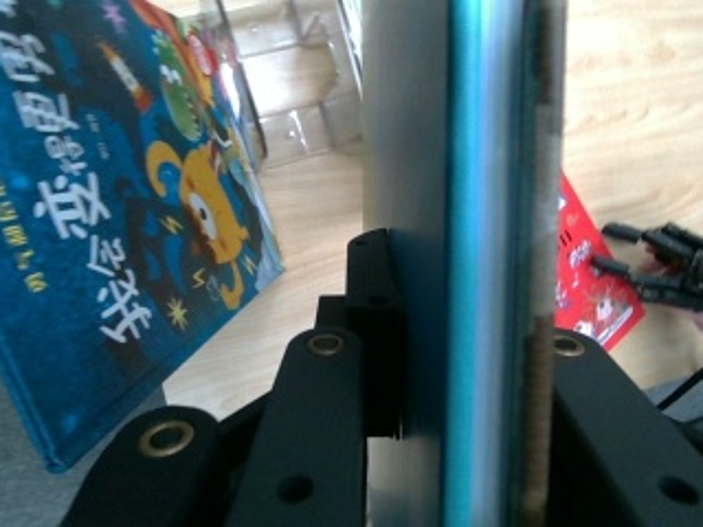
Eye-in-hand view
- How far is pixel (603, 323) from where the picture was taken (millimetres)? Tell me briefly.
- The range from the camera to pixel (603, 323) is 562mm.
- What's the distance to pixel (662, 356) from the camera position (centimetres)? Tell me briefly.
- The camera sees pixel (662, 356) at a depth of 60.6cm.
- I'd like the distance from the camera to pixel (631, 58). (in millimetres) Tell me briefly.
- Seen from the camera, pixel (631, 58) lies at a depth of 543mm.
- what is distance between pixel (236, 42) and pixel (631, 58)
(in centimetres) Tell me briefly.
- distance from pixel (236, 42) to pixel (631, 58) is roughly 44.8cm
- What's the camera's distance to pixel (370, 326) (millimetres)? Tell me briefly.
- The range from the camera to pixel (370, 326) is 87mm.
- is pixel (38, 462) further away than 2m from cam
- no
